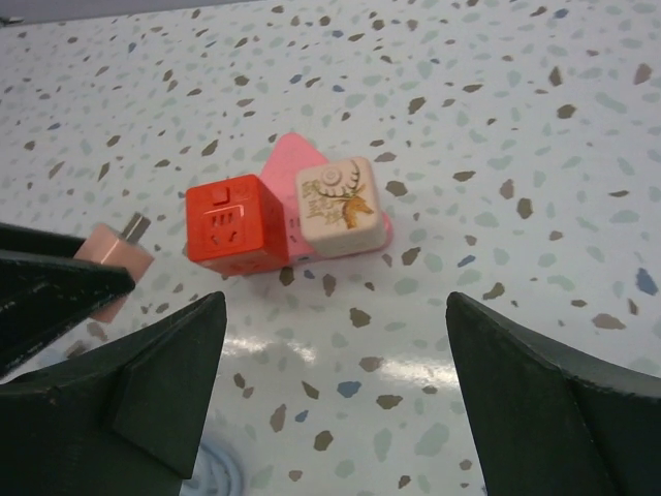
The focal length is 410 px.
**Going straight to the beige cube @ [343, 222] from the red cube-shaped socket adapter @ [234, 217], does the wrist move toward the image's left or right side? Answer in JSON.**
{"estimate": "right"}

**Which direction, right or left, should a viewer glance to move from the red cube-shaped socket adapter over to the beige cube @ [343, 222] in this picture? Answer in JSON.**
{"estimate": "right"}

